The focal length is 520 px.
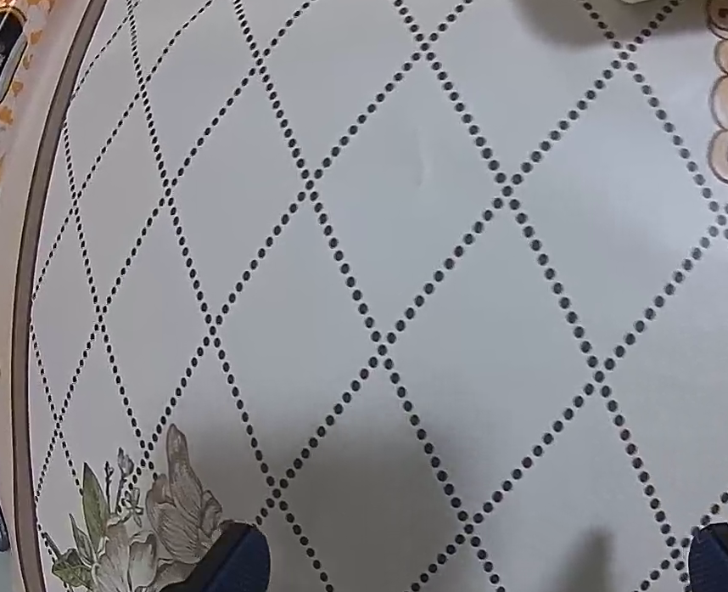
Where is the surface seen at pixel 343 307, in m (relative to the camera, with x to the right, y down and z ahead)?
(-0.007, 0.004, 0.172)

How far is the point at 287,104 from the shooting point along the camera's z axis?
18.9cm

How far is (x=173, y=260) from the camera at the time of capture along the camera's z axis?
0.20m

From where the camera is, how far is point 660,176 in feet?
0.46

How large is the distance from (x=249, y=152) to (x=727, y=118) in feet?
0.56

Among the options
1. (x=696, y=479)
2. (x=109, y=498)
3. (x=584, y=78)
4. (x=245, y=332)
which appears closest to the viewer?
(x=696, y=479)

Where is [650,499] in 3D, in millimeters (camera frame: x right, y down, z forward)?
(86, 61, 131)

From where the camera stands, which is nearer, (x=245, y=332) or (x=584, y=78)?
(x=584, y=78)

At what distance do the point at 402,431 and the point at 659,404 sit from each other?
0.266 ft

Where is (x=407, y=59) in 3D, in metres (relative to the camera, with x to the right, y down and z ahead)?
(0.012, -0.085, 0.173)

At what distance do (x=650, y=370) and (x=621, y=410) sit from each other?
0.01 m

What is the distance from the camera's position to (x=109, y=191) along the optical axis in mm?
222

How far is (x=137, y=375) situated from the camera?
0.671ft

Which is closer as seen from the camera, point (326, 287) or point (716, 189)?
point (716, 189)

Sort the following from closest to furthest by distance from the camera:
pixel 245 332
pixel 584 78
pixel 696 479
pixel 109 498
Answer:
1. pixel 696 479
2. pixel 584 78
3. pixel 245 332
4. pixel 109 498

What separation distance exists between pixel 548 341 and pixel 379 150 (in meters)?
0.09

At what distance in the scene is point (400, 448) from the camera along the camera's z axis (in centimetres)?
16.1

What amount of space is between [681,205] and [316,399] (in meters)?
0.13

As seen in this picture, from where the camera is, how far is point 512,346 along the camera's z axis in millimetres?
151

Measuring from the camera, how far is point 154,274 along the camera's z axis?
20.5 centimetres

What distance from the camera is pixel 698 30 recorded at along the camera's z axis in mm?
137

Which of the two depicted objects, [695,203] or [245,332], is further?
[245,332]

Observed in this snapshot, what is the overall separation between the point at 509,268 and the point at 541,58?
0.07 m
